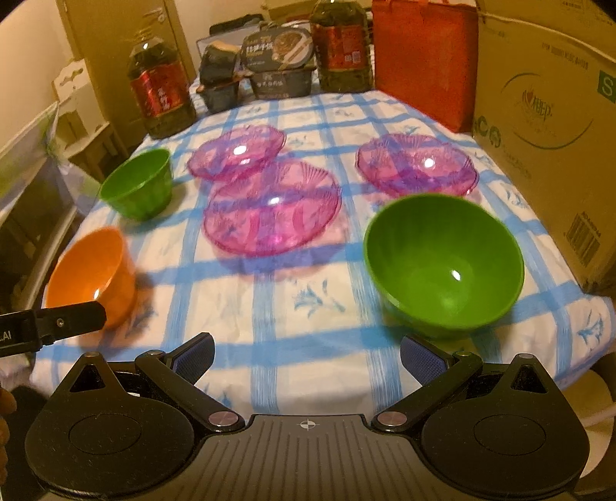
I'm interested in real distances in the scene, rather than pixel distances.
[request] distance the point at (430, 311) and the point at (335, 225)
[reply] 166 mm
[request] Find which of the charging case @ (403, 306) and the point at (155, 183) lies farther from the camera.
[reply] not in frame
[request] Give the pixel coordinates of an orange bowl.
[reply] (92, 273)
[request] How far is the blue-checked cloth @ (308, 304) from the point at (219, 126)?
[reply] 573 mm
